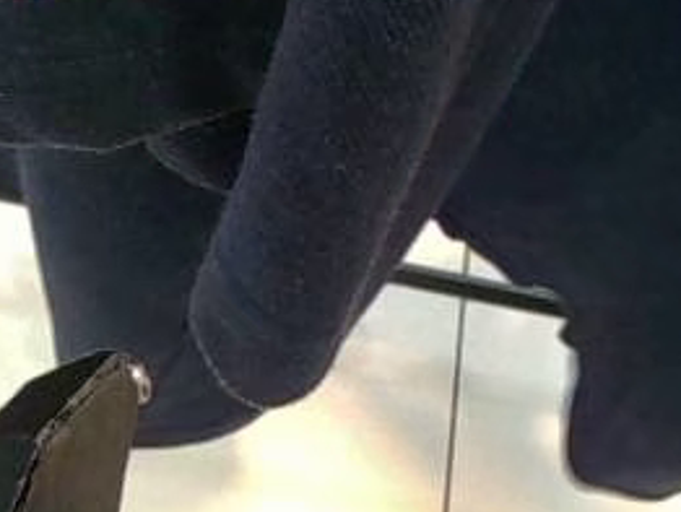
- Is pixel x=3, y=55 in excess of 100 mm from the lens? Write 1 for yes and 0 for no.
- 1
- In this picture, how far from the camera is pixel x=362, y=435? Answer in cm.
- Estimated at 82.3 cm.
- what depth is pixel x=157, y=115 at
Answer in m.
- 0.221 m or so.
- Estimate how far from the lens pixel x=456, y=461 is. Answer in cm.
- I'd say 83.0 cm.
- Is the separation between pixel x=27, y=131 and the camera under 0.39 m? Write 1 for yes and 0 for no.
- 1
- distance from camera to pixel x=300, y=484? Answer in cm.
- 80.2 cm from the camera.
